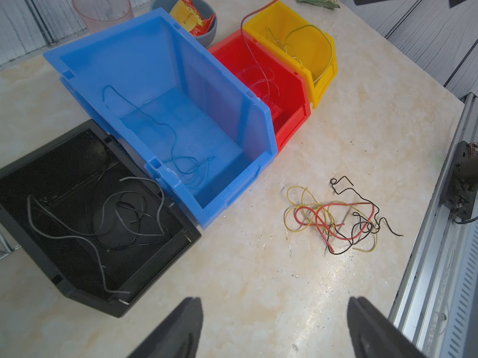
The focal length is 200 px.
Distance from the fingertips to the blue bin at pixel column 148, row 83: 356 mm.
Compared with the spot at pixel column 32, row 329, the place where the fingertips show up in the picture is higher.
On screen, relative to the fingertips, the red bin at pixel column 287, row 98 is higher.
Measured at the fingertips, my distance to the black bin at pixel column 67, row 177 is 307 mm.
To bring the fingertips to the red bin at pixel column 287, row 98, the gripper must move 34 mm to the right, 57 mm up and 343 mm forward.
